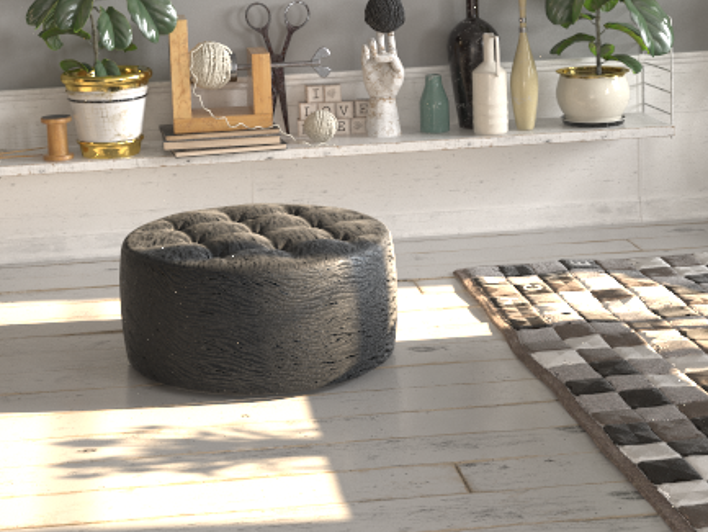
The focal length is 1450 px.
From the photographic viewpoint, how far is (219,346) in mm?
3558

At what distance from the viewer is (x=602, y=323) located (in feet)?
13.3

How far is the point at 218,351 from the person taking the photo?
3.56 meters

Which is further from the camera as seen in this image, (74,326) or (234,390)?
(74,326)

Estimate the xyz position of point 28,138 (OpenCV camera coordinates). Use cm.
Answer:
(-111, -43, 486)

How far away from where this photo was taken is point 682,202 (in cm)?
527

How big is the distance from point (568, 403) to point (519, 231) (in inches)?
66.8

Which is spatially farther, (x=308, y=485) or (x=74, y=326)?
(x=74, y=326)

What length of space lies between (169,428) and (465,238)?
1.90 m

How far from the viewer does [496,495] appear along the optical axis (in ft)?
10.1

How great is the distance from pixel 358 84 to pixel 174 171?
706 mm

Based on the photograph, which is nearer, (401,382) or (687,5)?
(401,382)

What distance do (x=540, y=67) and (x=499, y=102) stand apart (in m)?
0.37

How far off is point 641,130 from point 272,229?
1.59 metres

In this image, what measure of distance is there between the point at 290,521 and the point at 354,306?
79cm

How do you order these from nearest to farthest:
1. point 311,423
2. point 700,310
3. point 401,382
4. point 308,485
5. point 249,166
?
point 308,485 → point 311,423 → point 401,382 → point 700,310 → point 249,166

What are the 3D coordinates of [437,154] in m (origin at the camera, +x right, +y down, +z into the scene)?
(0.29, -0.39, 5.10)

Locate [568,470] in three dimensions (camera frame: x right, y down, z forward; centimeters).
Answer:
(45, 42, 318)

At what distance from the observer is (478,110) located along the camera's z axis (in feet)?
15.7

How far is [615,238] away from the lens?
504cm

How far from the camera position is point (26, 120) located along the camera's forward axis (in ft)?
15.9

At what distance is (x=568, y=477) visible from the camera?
10.3ft

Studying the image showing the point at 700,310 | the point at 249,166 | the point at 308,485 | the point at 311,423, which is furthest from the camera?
the point at 249,166
